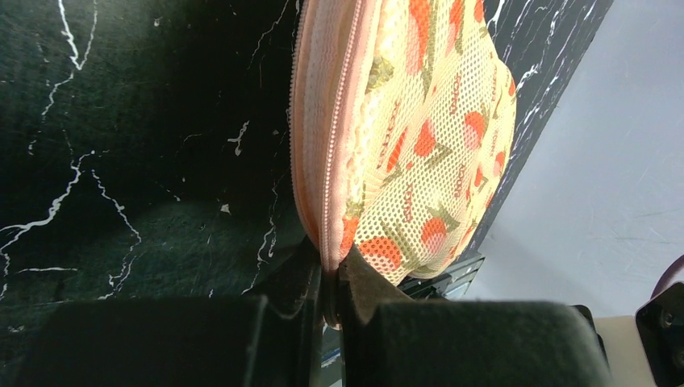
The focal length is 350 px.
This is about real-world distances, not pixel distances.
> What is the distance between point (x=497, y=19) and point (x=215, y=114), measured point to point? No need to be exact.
0.25 m.
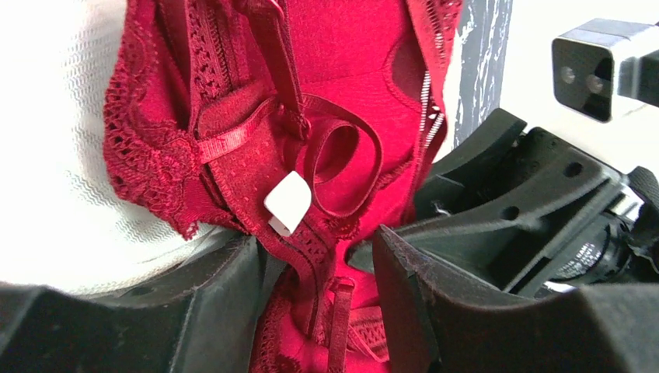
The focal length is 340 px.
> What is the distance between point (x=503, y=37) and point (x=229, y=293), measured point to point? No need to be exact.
0.57 m.
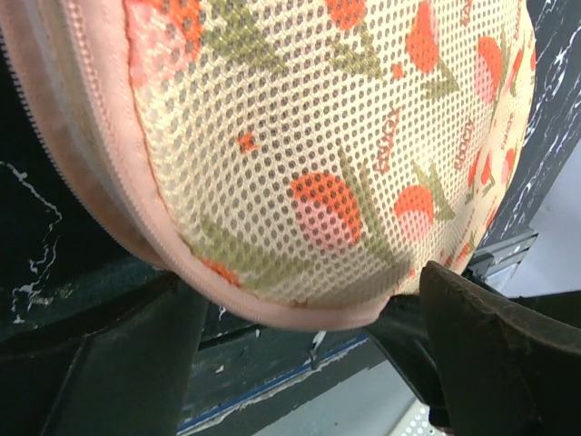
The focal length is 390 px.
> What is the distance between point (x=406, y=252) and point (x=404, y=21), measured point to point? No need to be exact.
0.08 m.
